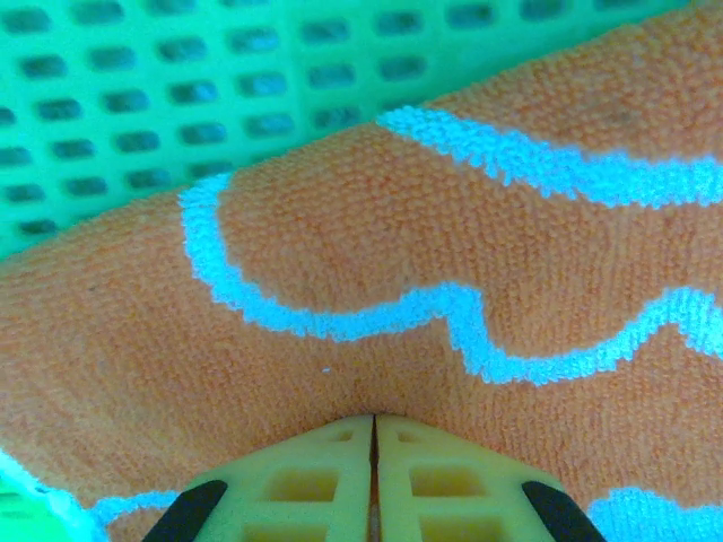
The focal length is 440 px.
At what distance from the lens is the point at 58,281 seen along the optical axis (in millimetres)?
76

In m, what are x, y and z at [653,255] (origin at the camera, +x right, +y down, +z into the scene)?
(0.044, -0.002, 0.068)

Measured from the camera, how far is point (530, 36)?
6.6 cm

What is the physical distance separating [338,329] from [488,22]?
0.05 metres

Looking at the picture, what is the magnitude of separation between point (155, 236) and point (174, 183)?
0.036 ft

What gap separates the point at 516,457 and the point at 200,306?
68 millimetres

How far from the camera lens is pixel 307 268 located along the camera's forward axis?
7.1 centimetres

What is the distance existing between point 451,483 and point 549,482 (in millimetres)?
15

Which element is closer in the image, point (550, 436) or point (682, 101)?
point (682, 101)

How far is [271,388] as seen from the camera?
0.08 meters

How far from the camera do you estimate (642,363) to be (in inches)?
3.09

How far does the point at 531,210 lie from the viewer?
0.07 metres

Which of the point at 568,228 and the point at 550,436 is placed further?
the point at 550,436

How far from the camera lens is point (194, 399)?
0.276 ft

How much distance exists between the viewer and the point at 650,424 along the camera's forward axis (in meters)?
0.08

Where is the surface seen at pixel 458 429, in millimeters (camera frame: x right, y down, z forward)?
(18, 31, 86)
